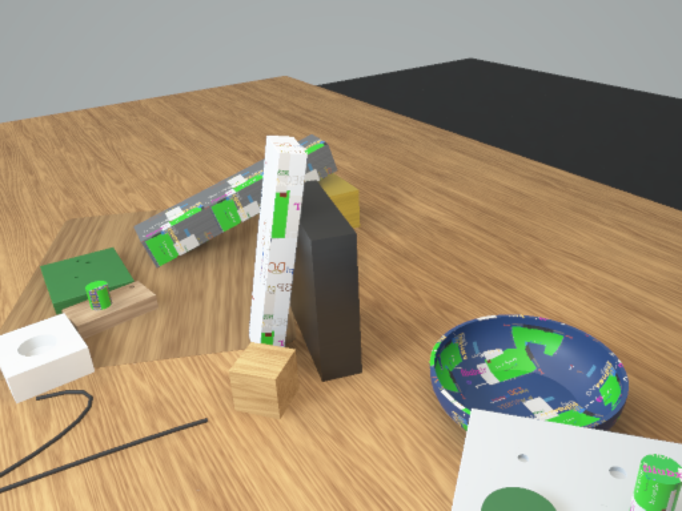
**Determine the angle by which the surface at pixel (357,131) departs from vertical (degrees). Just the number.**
90

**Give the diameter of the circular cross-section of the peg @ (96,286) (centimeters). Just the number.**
2.1

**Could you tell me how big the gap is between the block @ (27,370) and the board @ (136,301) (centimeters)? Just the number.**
0.5

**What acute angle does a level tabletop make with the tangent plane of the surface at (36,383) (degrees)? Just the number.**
90

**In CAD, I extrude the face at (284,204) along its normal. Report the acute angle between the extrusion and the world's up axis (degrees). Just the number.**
90

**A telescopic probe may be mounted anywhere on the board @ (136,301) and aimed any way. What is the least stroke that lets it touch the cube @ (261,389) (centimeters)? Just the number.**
17.6

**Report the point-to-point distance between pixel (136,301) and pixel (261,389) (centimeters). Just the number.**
22.2

